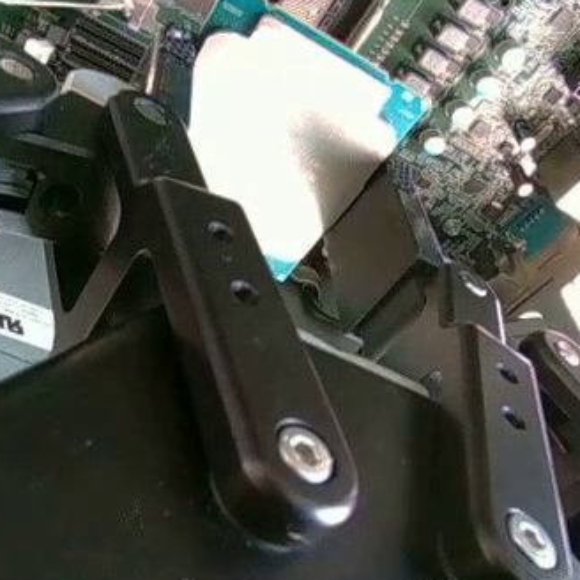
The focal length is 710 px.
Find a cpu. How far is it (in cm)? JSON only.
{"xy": [299, 105], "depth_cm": 12.6}
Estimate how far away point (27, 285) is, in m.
0.228
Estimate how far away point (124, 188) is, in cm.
8.9
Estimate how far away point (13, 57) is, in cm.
9.7
